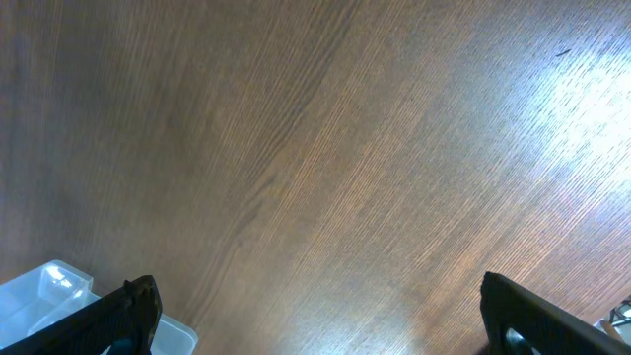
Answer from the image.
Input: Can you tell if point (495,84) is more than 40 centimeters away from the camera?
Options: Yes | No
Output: No
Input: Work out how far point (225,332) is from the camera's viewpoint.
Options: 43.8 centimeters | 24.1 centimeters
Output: 43.8 centimeters
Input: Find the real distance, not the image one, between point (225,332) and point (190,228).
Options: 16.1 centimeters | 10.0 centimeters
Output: 16.1 centimeters
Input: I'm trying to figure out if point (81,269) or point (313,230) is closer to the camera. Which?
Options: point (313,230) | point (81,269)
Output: point (313,230)
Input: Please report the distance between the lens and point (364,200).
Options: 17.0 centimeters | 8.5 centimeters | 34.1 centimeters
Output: 34.1 centimeters
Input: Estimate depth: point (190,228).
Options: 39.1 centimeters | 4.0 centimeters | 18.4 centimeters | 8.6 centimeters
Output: 39.1 centimeters
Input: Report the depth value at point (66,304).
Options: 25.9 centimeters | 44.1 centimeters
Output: 44.1 centimeters
